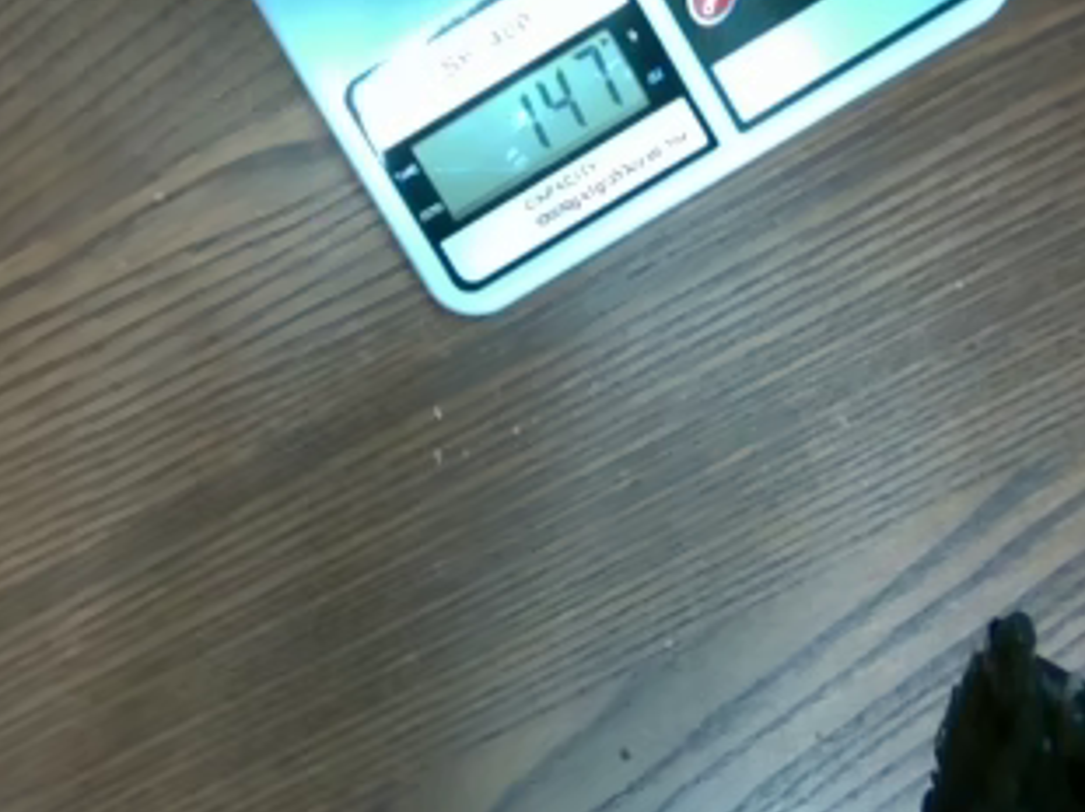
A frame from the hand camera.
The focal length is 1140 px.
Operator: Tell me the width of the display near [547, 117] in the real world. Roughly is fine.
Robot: I'd estimate 2cm.
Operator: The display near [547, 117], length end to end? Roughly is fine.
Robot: close to 5cm
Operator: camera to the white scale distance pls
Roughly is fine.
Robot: Depth: 26cm.
